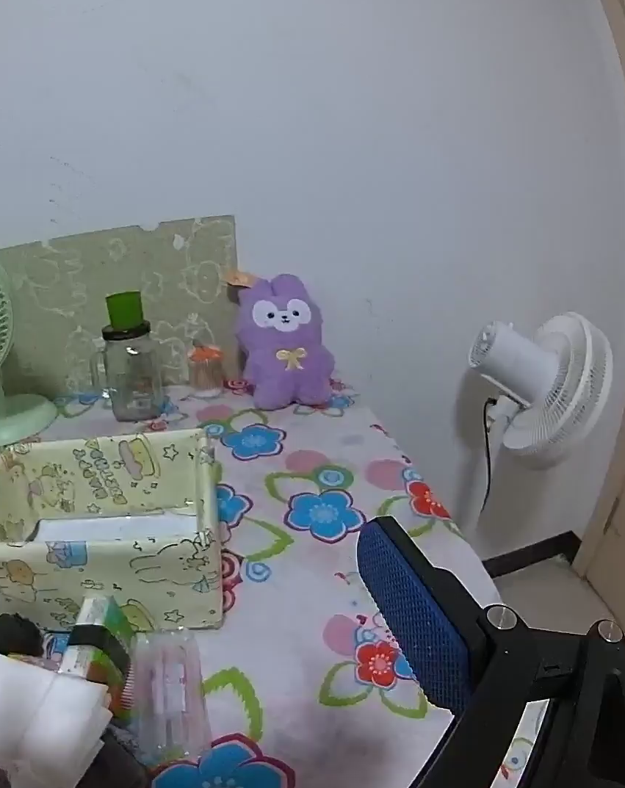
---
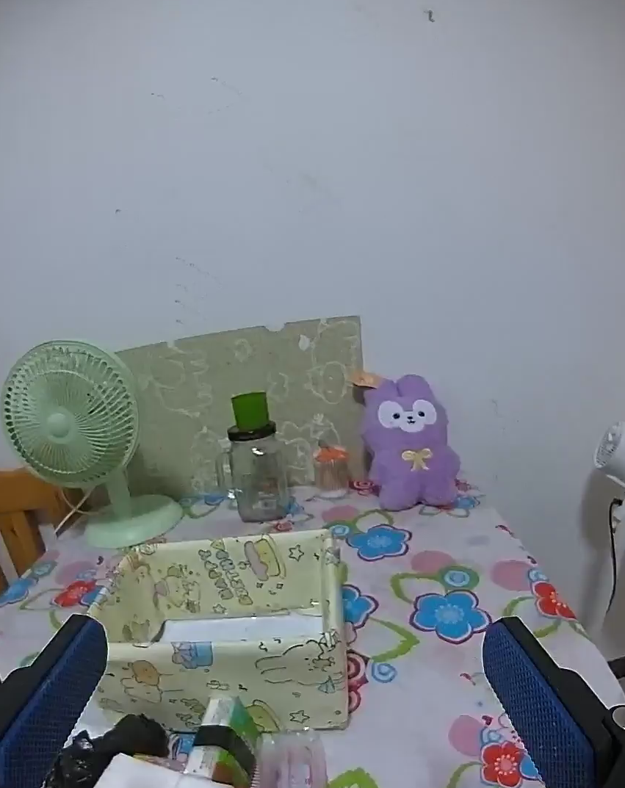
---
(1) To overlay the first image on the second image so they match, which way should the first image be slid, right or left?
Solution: right
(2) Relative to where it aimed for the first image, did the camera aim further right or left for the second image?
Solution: left
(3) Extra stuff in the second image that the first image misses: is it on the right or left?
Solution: left
